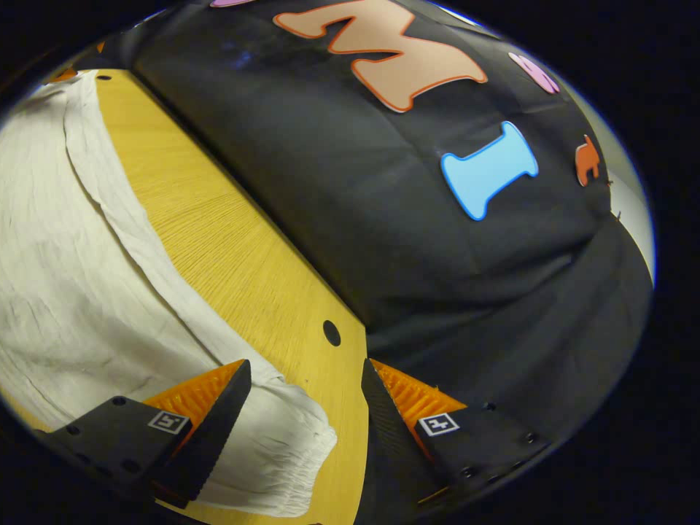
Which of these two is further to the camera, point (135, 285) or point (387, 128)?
point (387, 128)

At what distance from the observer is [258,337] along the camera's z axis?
0.803ft

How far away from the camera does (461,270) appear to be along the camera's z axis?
0.498m

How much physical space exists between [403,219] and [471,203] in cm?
15.9

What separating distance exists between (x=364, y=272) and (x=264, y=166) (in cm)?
31.3

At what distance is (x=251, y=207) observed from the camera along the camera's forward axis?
0.413 meters

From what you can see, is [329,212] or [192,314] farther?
[329,212]

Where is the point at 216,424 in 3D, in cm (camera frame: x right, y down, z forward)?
(-5.2, 7.9, 6.5)

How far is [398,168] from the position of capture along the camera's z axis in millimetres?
395

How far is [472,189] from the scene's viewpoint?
41.6 centimetres

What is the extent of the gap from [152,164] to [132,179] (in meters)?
0.062

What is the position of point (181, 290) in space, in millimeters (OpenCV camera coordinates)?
(-152, 29, 173)

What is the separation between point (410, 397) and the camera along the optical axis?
0.093m

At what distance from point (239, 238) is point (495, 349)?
0.751 m

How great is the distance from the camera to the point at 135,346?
0.341ft

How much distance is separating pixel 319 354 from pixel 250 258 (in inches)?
7.77

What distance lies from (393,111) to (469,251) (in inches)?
14.18

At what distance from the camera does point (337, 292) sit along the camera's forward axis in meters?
0.527

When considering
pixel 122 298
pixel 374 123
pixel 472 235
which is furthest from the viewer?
pixel 472 235

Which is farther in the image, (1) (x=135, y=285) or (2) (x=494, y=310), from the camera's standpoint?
(2) (x=494, y=310)

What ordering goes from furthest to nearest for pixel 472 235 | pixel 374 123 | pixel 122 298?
pixel 472 235 → pixel 374 123 → pixel 122 298

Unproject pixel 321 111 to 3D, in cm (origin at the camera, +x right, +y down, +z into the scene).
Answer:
(-3.6, -30.8, 34.1)

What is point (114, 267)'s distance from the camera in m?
0.118
